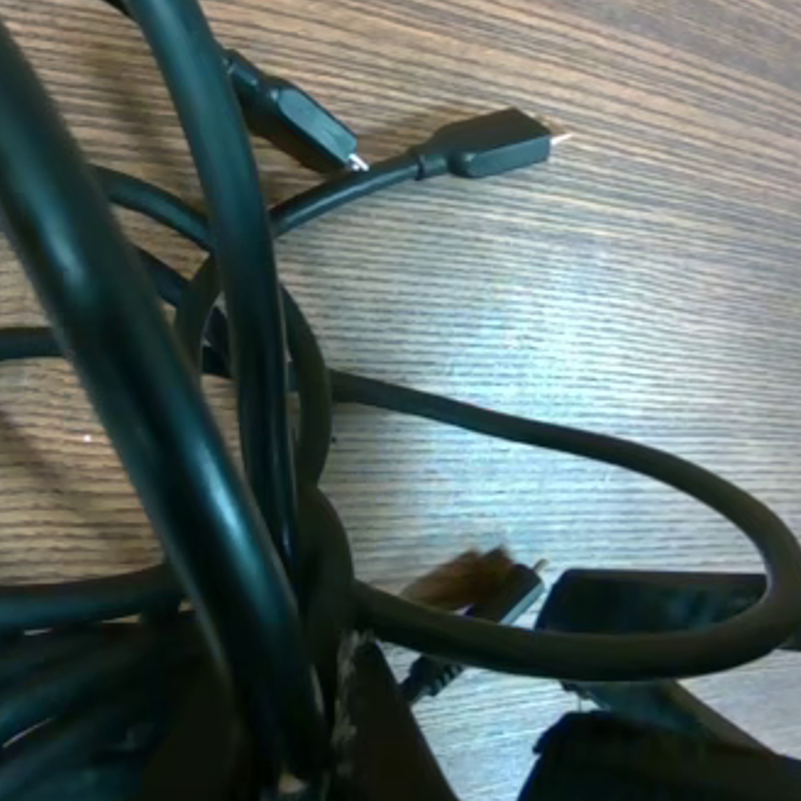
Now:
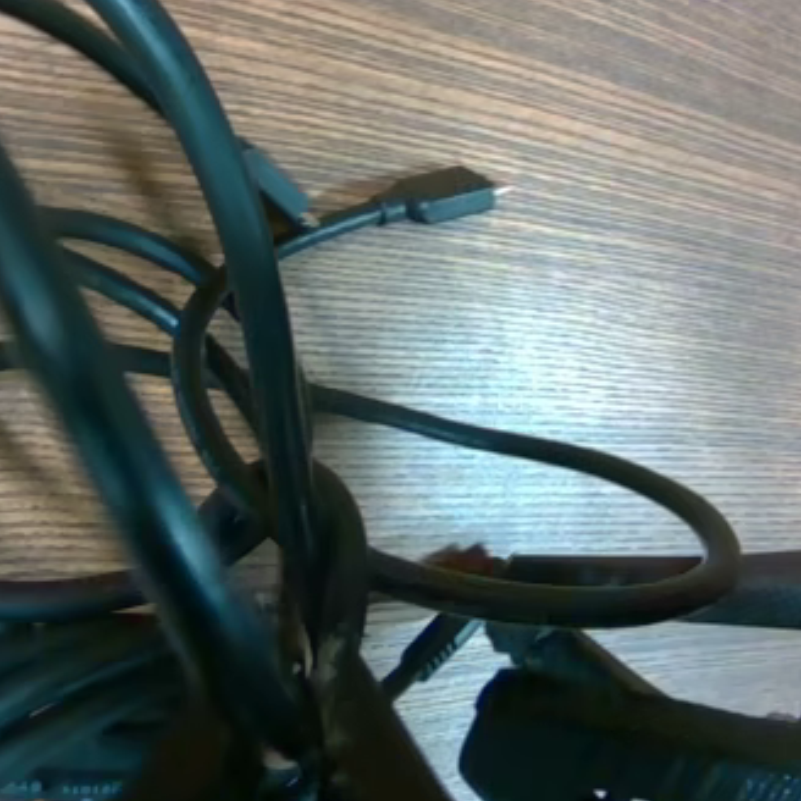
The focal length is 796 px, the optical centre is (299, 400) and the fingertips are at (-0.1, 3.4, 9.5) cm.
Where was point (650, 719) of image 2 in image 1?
[744, 777]
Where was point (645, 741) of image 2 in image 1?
out of view
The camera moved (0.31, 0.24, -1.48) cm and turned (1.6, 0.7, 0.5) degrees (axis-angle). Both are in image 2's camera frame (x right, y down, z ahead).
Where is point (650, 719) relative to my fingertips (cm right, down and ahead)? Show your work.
Same point in image 1: (744, 777)
Lens distortion: small
Corrected for the turn = (744, 777) rotated by (-1.6, -0.7, -0.5) degrees = (741, 798)
Shift in x = 741 - 650 = 91 px
Pixels from centre = 741 - 299 = 442 px
Depth = (focal length * move right - pixels from centre * move ahead) / shift = (796 * 0.31 - 442 * (-1.48)) / 91 = (246.76 - (-654.16)) / 91 = 900.92 / 91 = 9.9 cm
Right of the camera = (x - centre x) * depth / focal length = (650 - 299) * 9.9 / 796 = 4.4 cm
Down from the camera = (y - centre y) * depth / focal length = (719 - 400) * 9.9 / 796 = 4.0 cm
From the fingertips = (right, down, depth) - fingertips = (4.4, 4.0, 9.9) - (-0.1, 3.4, 9.5) = (4.5, 0.6, 0.4) cm
If I closed now, would that point be between the fingertips? maybe
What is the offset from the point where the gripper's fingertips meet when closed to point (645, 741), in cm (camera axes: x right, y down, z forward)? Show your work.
Same point in image 1: out of view, so can't triangulate
Depth by eye: about 9.4 cm
Right of the camera = (x - centre x) * depth / focal length = (645 - 299) * 9.4 / 796 = 4.1 cm
Down from the camera = (y - centre y) * depth / focal length = (741 - 400) * 9.4 / 796 = 4.0 cm
From the fingertips = (right, down, depth) - fingertips = (4.1, 4.0, 9.4) - (-0.1, 3.4, 9.5) = (4.2, 0.6, -0.1) cm
If I closed now, would that point be between the fingertips? maybe
